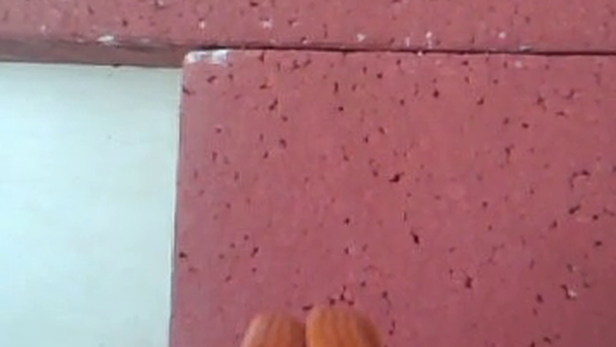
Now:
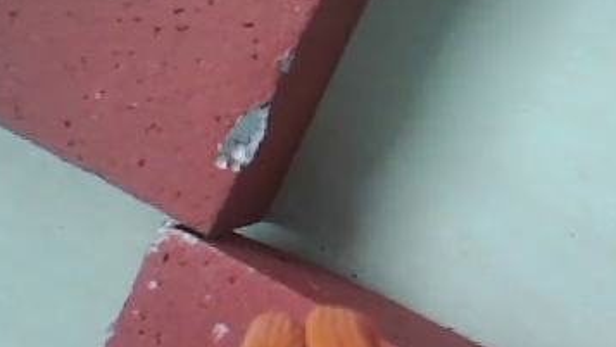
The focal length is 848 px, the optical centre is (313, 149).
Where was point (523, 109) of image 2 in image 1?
[24, 255]
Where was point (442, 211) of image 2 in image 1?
out of view
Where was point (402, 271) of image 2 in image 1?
out of view
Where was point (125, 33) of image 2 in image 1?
out of view
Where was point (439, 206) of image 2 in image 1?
out of view
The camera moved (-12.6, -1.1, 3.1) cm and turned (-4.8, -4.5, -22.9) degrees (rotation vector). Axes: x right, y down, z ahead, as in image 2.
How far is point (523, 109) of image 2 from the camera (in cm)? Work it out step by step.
In image 1: (24, 255)
Lens distortion: small
Corrected for the turn = (24, 255) rotated by (4.8, 4.5, 22.9) degrees = (91, 79)
Parallax in x = 91 - 523 = -432 px
Pixels from centre = 91 - 313 = -222 px
Depth = (focal length · move right - pixels from centre · move ahead) / parallax = (848 · (-12.6) - (-222) · 3.1) / (-432) = (-10684.8 - (-688.2)) / (-432) = -9996.6 / (-432) = 23.1 cm
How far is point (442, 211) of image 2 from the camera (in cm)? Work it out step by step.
In image 1: out of view, so can't triangulate
Depth by eye ≈ 23.8 cm
